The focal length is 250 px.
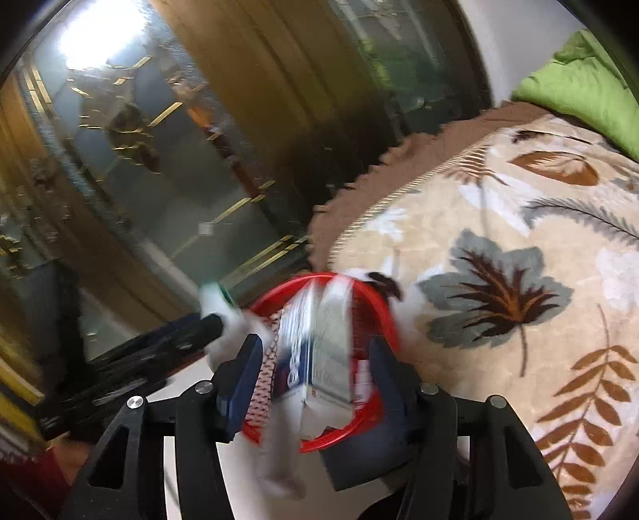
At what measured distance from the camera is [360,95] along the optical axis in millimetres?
575

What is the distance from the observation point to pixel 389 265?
268 mm

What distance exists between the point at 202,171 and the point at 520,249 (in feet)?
2.35

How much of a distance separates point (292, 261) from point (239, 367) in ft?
2.54

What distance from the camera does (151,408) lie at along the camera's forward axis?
2.52 inches

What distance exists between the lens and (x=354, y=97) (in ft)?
1.88

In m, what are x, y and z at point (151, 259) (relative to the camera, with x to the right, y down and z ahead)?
(-0.539, -0.058, 0.682)

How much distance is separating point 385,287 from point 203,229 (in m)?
0.63

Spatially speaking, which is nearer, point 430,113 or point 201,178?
point 201,178

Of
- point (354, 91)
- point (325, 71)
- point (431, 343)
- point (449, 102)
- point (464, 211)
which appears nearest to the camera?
point (431, 343)

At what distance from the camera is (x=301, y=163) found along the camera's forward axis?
0.66m

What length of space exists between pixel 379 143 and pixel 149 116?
696mm

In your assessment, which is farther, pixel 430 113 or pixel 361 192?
pixel 430 113

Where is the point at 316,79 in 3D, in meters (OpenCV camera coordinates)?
(0.004, -0.544, 0.514)

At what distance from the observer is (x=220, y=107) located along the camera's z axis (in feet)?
1.64

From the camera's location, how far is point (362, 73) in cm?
53.0

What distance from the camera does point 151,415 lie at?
0.200ft

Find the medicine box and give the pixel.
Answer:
(320, 352)

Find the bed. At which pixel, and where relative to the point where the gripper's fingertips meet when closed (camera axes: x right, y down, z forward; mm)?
(519, 240), offset (208, -73, 54)
